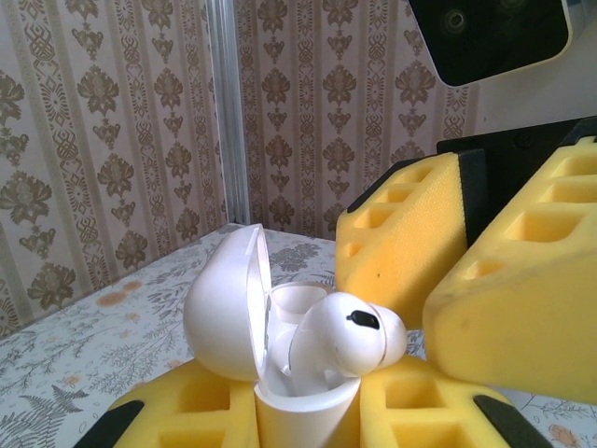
Could you work out the distance between the metal corner post near (222, 72) and the lid near (227, 305)? Measure in m. Round it. -> 0.80 m
What is the Euclidean distance between the earbud near (347, 336) and the white charging case near (241, 322)? Measure in m. Round it. -> 0.02 m
Is the earbud's width bigger than 0.03 m? -> no
